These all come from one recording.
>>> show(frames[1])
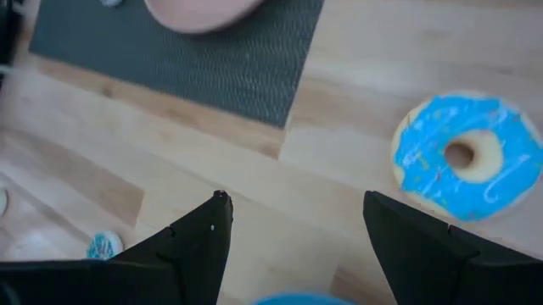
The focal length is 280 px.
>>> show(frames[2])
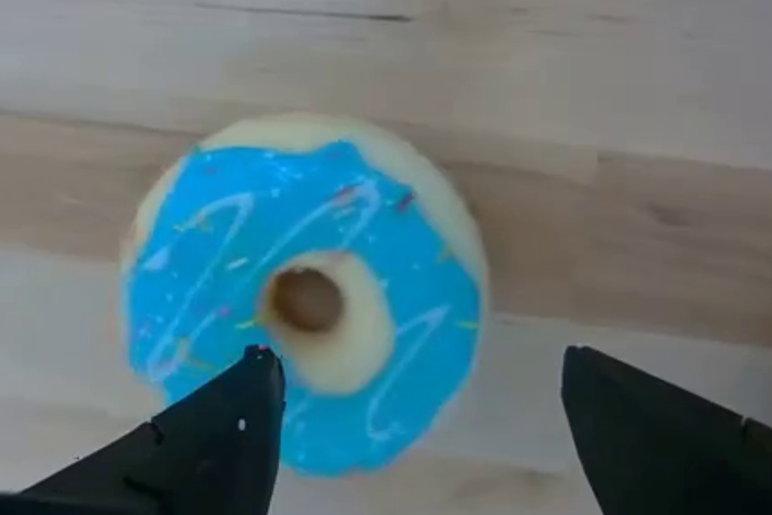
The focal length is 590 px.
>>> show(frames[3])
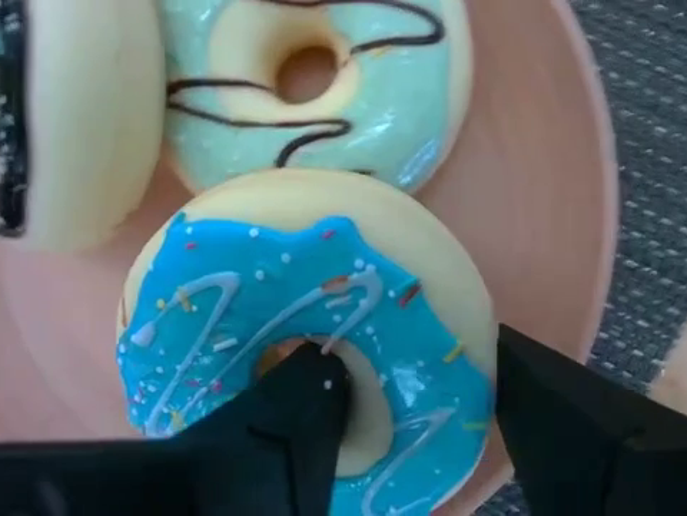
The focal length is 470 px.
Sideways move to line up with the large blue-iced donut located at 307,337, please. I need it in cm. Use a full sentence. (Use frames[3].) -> To be in line with the large blue-iced donut located at 307,337, the fingertips should slide 2.2 centimeters left.
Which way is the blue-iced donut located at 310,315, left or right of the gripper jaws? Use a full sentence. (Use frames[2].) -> To reach the blue-iced donut located at 310,315, the hand has to go left.
